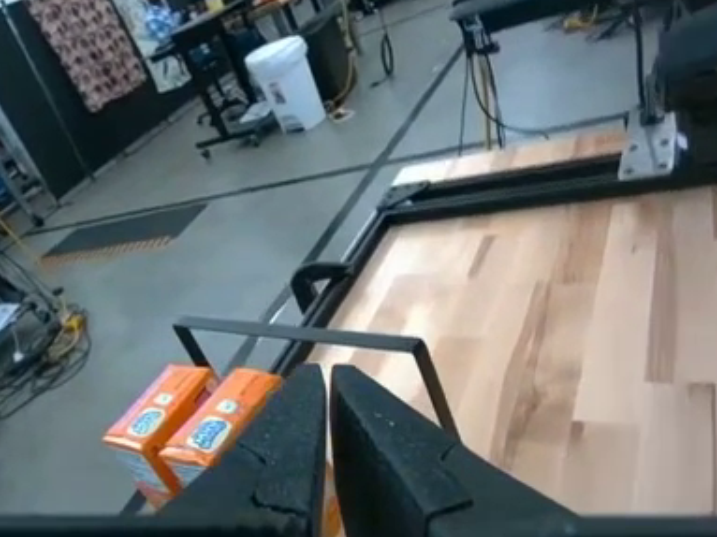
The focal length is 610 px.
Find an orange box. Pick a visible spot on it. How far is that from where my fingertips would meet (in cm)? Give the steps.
Where the fingertips would meet: at (327, 390), depth: about 11.0 cm
Orange box: at (163, 408), depth: about 38.0 cm
Ahead = object depth - fingertip depth = 38.0 - 11.0 = 27.0 cm
Right of the fingertips: about -7.7 cm
Down from the fingertips: about 5.9 cm
Straight-line distance = sqrt(ahead^2 + right^2 + down^2) = sqrt(27.0^2 + (-7.7)^2 + 5.9^2) = 28.7 cm
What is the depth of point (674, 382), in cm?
43.7
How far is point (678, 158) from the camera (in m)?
0.626
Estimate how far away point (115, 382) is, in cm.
255.3
